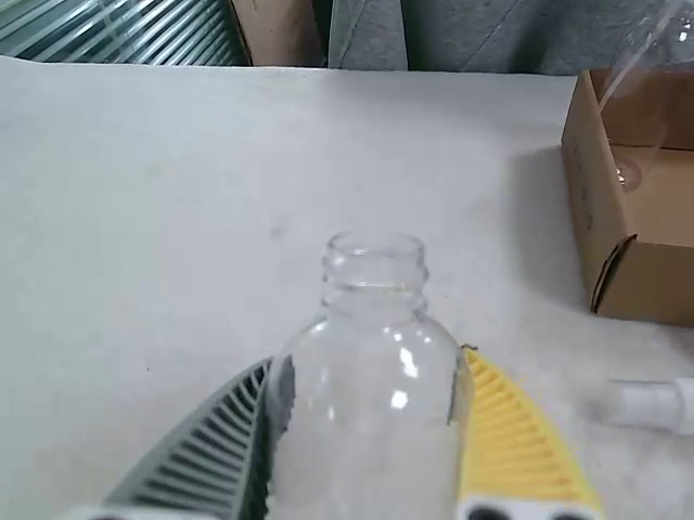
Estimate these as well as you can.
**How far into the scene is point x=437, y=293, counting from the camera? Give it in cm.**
Around 27.1 cm.

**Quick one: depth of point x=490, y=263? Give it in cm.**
Roughly 28.2 cm from the viewpoint.

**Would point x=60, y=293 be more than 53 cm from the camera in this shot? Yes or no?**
no

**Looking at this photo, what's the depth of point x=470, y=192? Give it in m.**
I'd estimate 0.327 m.

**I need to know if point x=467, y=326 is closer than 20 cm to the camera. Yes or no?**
no

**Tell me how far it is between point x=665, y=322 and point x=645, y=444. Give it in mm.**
Somewhere around 68 mm.

